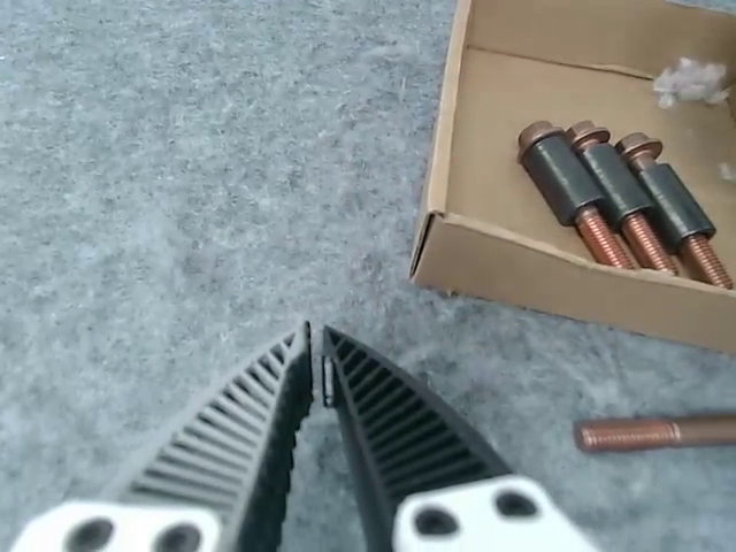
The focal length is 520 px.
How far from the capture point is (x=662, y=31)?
0.249 meters

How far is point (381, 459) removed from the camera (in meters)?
0.090

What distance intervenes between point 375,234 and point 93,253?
0.104 meters

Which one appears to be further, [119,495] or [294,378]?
[294,378]

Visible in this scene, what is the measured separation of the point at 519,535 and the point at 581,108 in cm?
23.2

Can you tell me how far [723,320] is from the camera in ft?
0.555

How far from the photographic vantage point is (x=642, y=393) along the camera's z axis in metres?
0.178

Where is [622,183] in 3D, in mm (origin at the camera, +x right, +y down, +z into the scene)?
(102, -37, 208)

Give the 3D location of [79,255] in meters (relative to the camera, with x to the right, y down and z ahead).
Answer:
(-0.104, -0.008, 0.189)

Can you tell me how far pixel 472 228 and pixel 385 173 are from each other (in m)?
0.076

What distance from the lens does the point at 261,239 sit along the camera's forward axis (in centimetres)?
19.9

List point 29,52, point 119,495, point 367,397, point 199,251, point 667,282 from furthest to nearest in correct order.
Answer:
point 29,52 > point 199,251 > point 667,282 > point 367,397 > point 119,495

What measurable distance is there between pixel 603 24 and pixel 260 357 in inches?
9.37

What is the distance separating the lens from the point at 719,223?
0.221 meters

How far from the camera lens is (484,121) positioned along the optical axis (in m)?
0.242

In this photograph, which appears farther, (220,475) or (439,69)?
(439,69)

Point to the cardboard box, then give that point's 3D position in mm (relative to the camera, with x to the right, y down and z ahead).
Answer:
(541, 270), at (56, -2, 165)

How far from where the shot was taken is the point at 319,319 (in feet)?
0.601
